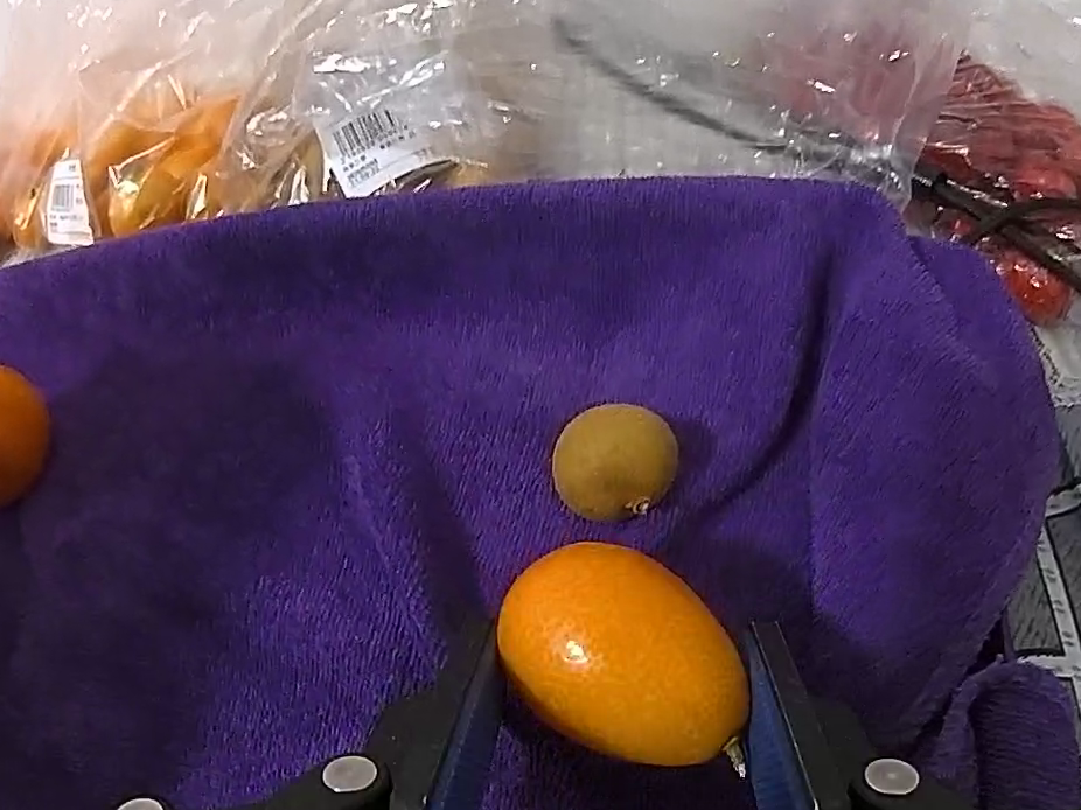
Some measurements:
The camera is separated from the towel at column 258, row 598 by 14.2 centimetres.
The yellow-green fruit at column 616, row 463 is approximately 2.6 centimetres in width.
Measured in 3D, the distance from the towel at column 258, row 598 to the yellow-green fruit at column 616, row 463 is 8.5 centimetres.
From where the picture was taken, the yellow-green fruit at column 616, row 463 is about 13.8 centimetres away.
